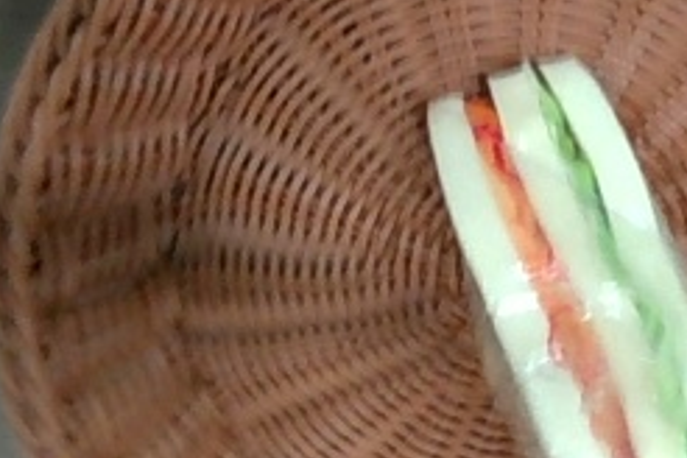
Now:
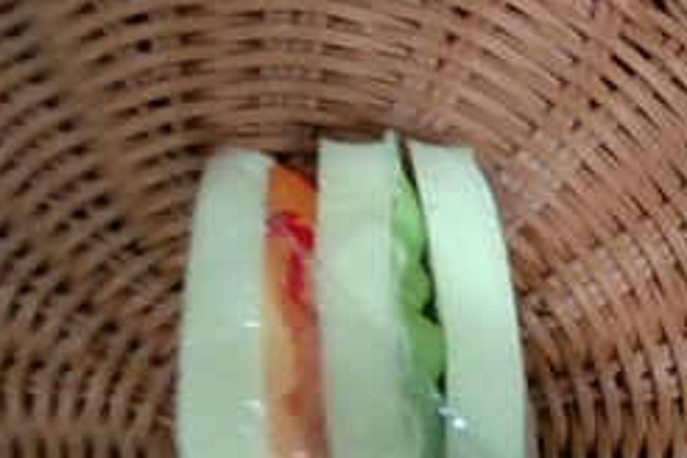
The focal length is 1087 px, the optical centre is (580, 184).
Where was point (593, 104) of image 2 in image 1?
[640, 12]
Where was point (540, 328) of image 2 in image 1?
[648, 156]
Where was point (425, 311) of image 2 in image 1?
[576, 156]
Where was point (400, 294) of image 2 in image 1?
[559, 150]
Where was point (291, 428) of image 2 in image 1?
[522, 233]
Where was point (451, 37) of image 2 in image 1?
out of view
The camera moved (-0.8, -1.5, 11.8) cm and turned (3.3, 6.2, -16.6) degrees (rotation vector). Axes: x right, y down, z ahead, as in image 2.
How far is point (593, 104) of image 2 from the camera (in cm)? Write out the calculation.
In image 1: (640, 12)
Lens distortion: small
With the camera's turn undone = (640, 12) rotated by (-3.3, -6.2, 16.6) degrees = (561, 82)
Parallax in x = 561 - 593 = -32 px
Pixels from centre = 561 - 580 = -19 px
Depth = (focal length * move right - pixels from centre * move ahead) / parallax = (1087 * (-0.8) - (-19) * 11.8) / (-32) = (-869.6 - (-224.2)) / (-32) = -645.4 / (-32) = 20.2 cm
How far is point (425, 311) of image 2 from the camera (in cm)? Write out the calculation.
In image 1: (576, 156)
Lens distortion: small
With the camera's turn undone = (576, 156) rotated by (-3.3, -6.2, 16.6) degrees = (459, 201)
Parallax in y = 201 - 311 = -110 px
Pixels from centre = 201 - 184 = 17 px
Depth = (focal length * move down - pixels from centre * move ahead) / parallax = (1087 * (-1.5) - 17 * 11.8) / (-110) = (-1630.5 - 200.6) / (-110) = -1831.1 / (-110) = 16.6 cm
